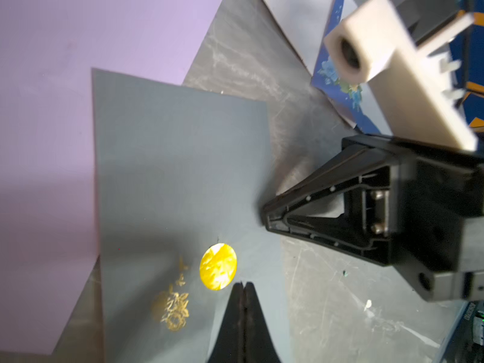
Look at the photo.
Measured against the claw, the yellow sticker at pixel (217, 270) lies left.
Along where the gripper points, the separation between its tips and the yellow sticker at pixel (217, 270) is 2.4 centimeters.
